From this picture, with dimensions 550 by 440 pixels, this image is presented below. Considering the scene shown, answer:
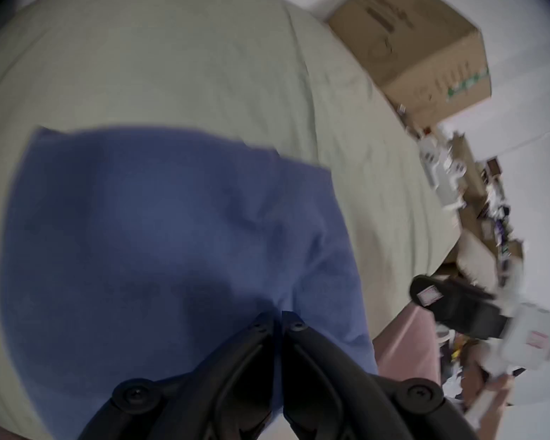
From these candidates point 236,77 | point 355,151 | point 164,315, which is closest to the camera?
point 164,315

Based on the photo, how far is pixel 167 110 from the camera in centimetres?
13.8

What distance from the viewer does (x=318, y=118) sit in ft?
0.79

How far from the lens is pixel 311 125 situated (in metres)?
0.23

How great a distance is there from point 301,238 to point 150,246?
114 millimetres

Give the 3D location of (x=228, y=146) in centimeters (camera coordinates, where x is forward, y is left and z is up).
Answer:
(15.8, 3.9, 6.2)

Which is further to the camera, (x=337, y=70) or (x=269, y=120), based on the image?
(x=337, y=70)

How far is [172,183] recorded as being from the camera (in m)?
0.12

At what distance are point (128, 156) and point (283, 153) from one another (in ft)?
0.44

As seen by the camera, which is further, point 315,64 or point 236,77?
point 315,64

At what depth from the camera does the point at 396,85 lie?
522 mm

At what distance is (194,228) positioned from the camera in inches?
4.94

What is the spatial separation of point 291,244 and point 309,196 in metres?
0.05

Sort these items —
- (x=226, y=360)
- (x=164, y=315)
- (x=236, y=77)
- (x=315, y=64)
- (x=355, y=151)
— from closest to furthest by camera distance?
(x=226, y=360)
(x=164, y=315)
(x=236, y=77)
(x=355, y=151)
(x=315, y=64)

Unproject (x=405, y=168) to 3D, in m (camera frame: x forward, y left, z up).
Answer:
(0.390, -0.300, 0.122)

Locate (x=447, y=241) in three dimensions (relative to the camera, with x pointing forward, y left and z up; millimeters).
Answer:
(484, -553, -60)

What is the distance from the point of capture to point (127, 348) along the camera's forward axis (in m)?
0.08

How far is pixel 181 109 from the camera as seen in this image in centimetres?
14.4

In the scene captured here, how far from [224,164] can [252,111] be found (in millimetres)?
76

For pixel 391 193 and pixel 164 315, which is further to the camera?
pixel 391 193

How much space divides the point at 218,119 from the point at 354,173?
0.591ft

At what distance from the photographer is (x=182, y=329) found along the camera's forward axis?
0.10 m

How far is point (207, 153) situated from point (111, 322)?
5.35 inches
